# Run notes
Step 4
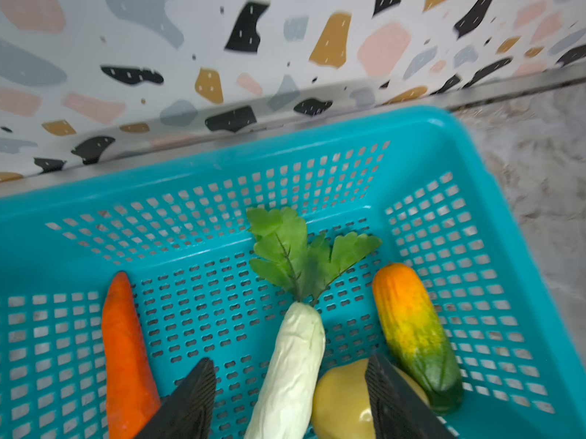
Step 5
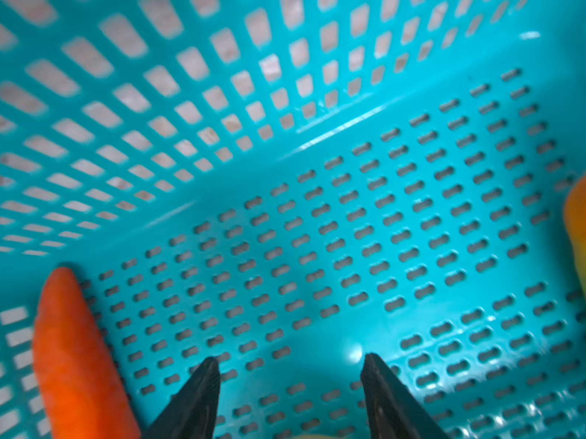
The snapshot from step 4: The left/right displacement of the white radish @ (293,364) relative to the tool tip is 4 mm right.
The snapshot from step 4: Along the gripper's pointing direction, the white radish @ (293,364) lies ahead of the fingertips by 62 mm.
